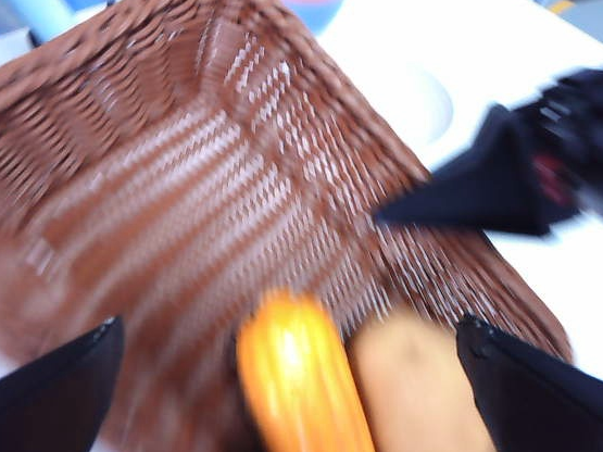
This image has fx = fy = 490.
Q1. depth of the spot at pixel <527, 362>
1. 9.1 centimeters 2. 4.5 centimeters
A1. 1. 9.1 centimeters

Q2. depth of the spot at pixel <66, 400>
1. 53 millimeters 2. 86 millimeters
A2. 2. 86 millimeters

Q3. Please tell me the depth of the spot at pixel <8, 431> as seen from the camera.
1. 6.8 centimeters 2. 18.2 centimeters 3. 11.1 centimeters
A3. 1. 6.8 centimeters

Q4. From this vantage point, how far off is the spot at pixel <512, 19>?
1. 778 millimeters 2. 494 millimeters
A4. 1. 778 millimeters

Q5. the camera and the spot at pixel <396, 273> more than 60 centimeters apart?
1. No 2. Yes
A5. 1. No

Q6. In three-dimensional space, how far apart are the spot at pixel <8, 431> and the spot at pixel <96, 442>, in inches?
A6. 1.0 inches

